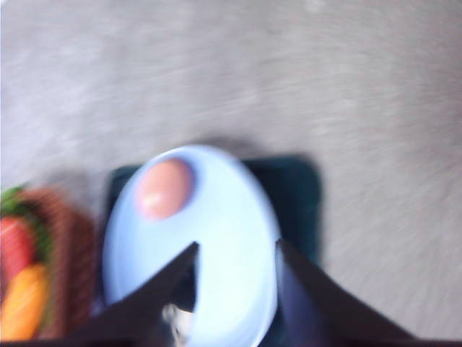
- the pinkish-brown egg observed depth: 0.296m
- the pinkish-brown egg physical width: 0.063m
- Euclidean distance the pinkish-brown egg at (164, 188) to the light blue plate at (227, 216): 0.062m
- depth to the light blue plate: 0.295m
